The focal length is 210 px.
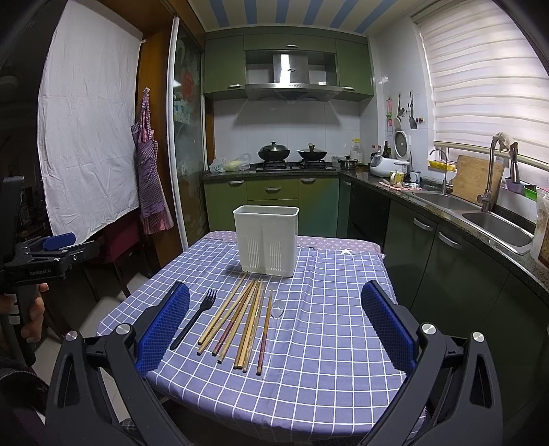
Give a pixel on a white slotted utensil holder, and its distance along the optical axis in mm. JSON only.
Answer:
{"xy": [266, 240], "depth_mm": 474}

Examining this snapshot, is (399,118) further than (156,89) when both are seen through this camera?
Yes

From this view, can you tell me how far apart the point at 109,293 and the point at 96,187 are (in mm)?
1079

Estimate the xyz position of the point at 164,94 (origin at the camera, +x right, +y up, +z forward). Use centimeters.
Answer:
(-74.6, 91.9, 111.3)

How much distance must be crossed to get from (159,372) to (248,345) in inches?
6.28

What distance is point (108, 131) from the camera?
0.877m

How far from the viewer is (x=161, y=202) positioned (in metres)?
1.294

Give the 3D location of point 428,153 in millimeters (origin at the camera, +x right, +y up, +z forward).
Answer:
(1200, 563, 1235)

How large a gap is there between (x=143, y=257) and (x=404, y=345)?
73.78 inches

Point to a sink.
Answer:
(494,223)

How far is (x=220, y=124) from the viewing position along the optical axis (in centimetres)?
216.7

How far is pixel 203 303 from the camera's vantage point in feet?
1.340

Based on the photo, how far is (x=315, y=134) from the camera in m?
2.240

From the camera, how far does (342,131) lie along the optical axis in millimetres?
2228

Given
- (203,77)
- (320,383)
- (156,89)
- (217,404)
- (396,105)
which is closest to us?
(217,404)

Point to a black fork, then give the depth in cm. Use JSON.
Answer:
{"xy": [196, 317], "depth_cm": 36.8}

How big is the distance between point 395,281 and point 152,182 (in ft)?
5.334

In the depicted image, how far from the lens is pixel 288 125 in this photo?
219.7cm

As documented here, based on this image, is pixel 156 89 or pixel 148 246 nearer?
pixel 156 89

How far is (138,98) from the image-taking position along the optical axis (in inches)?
43.10

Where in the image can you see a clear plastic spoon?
[275,315]
